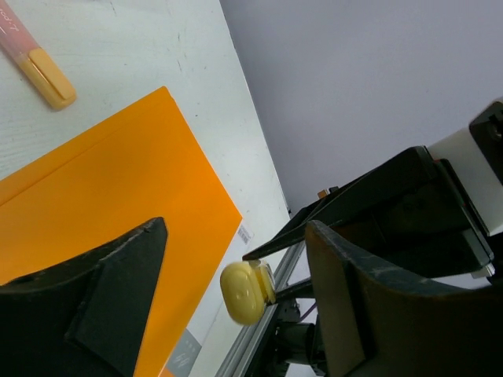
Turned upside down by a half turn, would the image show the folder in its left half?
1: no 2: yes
1: no
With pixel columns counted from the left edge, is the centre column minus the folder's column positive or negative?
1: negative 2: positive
2: positive
